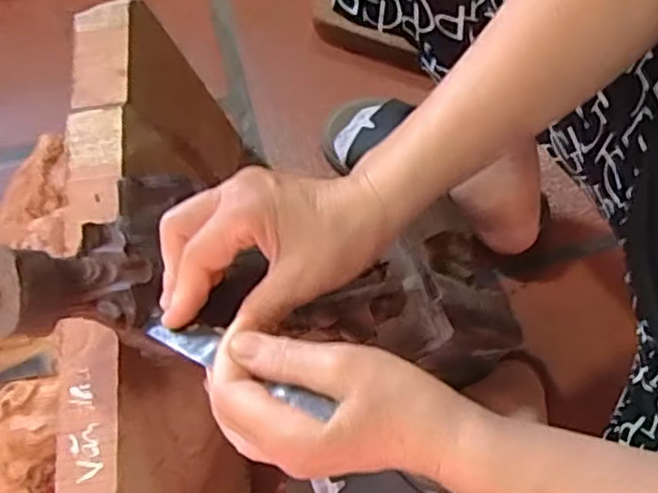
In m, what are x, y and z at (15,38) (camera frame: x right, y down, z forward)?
(-0.324, -0.214, 0.818)

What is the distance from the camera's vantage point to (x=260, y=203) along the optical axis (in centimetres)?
34.9

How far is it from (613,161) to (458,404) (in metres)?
0.23

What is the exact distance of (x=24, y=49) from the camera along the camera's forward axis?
2.680ft

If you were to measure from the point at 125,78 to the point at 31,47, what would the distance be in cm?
36.4

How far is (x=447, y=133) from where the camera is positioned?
355 mm

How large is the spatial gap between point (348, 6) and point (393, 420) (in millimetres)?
379

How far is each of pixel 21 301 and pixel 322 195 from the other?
15.7 centimetres

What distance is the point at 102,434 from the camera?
1.377ft

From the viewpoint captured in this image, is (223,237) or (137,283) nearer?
(223,237)

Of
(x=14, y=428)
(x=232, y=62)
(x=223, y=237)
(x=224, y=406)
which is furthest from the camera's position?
(x=232, y=62)

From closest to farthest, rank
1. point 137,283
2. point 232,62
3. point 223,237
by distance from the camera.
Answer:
point 223,237 < point 137,283 < point 232,62

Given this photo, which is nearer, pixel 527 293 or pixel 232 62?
pixel 527 293

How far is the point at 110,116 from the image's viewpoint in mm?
494

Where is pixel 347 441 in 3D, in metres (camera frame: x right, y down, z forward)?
(0.009, 0.087, 0.292)

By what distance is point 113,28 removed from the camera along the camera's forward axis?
527mm

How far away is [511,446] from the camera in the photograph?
283mm

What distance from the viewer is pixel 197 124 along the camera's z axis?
63.7cm

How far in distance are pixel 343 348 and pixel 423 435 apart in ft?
0.18

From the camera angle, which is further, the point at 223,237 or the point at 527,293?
the point at 527,293

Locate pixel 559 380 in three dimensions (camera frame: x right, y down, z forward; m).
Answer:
(0.220, 0.128, 0.605)

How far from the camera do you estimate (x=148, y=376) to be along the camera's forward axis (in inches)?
18.06

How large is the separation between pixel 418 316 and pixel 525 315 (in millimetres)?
191
